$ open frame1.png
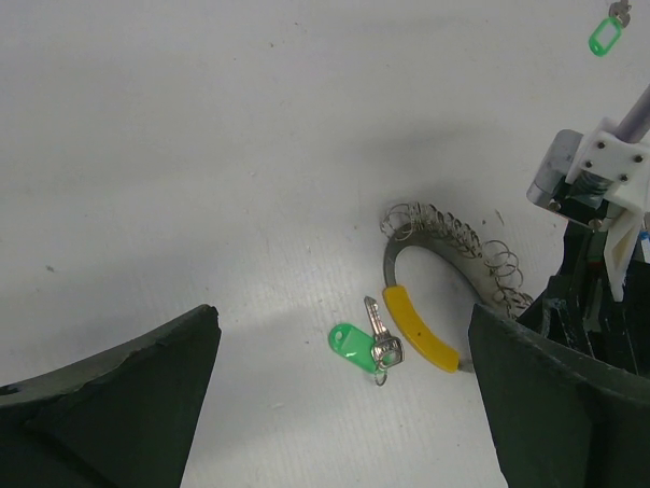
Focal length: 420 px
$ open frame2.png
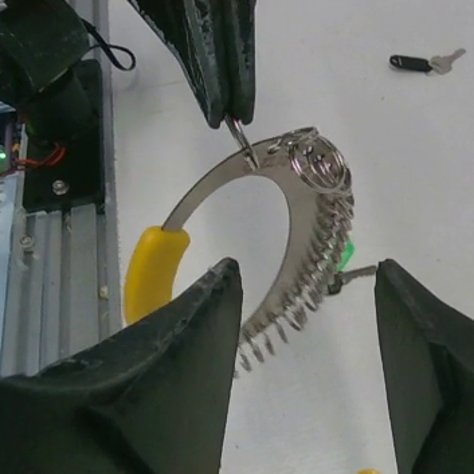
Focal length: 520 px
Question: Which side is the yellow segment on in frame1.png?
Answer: right

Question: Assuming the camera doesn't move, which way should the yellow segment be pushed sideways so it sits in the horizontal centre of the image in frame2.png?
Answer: right

